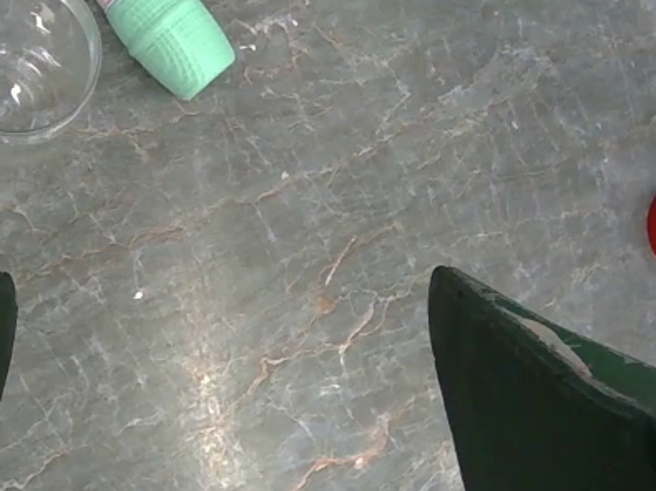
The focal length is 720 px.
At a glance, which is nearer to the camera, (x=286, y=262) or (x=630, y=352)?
(x=286, y=262)

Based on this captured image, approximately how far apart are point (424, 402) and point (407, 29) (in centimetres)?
22.7

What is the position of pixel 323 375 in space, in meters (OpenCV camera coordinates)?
(-0.004, 0.073, 0.415)

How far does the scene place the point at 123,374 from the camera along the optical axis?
14.26 inches

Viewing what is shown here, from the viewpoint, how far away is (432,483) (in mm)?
448

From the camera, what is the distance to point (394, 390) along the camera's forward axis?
437 mm

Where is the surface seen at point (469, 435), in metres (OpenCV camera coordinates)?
(0.023, 0.032, 0.129)

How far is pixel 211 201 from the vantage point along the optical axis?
385 mm

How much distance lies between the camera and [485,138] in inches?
18.59

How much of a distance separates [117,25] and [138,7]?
0.055 ft

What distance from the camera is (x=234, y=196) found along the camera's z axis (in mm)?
392

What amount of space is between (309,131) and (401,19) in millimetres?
98

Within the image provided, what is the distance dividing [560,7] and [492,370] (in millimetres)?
448

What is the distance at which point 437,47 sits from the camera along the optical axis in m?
0.46

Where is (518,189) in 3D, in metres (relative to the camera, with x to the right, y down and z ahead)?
(0.121, -0.037, 0.483)

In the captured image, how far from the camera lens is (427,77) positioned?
45.2 centimetres

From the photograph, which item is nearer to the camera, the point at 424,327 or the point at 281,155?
the point at 281,155

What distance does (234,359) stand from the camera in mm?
390

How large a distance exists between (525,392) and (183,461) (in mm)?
304

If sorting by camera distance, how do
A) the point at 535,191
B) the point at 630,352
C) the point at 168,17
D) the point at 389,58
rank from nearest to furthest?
1. the point at 168,17
2. the point at 389,58
3. the point at 535,191
4. the point at 630,352

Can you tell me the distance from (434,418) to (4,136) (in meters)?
0.29

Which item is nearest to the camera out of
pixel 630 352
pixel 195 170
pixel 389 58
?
pixel 195 170

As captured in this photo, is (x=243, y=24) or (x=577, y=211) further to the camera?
(x=577, y=211)
